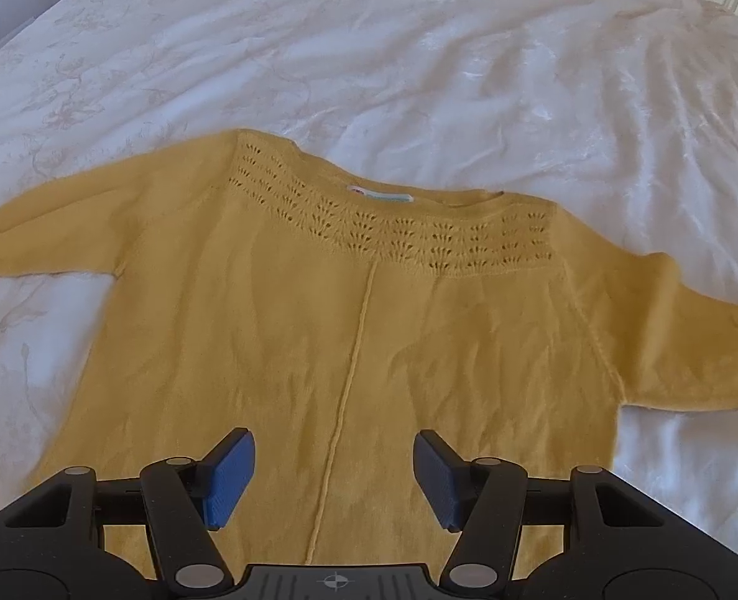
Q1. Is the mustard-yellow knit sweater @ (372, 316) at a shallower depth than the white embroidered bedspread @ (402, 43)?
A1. Yes

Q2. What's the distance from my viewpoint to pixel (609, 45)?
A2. 64.6 centimetres

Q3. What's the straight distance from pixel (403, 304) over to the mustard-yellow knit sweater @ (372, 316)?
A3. 2.6 centimetres

